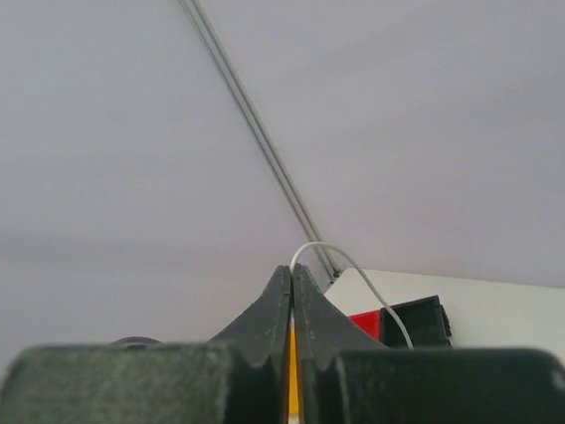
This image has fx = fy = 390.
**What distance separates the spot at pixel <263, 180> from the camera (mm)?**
Roughly 1047 mm

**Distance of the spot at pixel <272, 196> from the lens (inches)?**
Roughly 41.9 in

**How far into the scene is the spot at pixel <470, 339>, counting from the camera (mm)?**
Roughly 703 mm

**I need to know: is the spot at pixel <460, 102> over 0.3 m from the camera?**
Yes

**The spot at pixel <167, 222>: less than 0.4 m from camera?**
No

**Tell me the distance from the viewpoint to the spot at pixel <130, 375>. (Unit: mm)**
Roughly 32 mm

